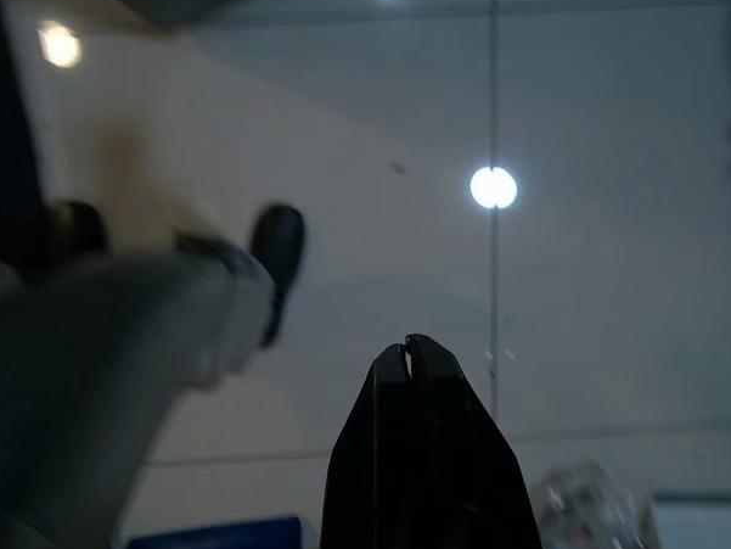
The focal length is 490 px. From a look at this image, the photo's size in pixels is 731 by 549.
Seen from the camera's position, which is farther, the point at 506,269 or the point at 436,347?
the point at 506,269

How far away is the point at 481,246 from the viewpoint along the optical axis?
656 mm

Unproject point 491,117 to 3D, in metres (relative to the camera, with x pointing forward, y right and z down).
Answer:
(0.619, 0.163, -0.202)

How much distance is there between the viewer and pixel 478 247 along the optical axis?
25.82 inches

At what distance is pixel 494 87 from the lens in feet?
1.999

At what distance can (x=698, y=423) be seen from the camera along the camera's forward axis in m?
0.758

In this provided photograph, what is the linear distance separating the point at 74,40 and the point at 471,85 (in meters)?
0.490

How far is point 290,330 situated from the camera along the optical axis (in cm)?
67.1

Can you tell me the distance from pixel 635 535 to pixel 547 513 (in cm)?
13.6

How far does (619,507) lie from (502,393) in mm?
250

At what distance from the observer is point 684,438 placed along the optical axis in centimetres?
75.3

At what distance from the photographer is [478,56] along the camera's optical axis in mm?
598

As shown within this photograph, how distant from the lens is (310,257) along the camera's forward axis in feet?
2.143

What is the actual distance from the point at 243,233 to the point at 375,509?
600 millimetres

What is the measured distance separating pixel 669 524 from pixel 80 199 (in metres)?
0.950

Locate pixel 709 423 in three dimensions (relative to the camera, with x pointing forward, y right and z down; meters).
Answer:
(0.761, 0.540, 0.232)

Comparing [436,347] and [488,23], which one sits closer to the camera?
[436,347]

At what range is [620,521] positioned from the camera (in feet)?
2.366

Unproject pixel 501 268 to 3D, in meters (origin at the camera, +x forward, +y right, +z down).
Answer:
(0.667, 0.187, -0.009)

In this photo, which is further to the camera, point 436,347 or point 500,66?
point 500,66

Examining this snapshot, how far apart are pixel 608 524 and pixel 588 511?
38mm
